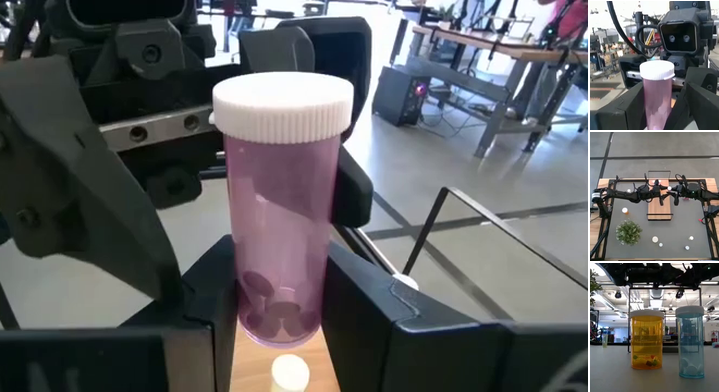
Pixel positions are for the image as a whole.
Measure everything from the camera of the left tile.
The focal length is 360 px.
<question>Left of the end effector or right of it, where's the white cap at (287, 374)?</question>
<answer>right</answer>
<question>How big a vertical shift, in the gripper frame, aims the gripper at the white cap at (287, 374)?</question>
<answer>down by 14.9 centimetres</answer>
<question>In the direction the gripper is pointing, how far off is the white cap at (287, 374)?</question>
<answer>9.2 centimetres</answer>
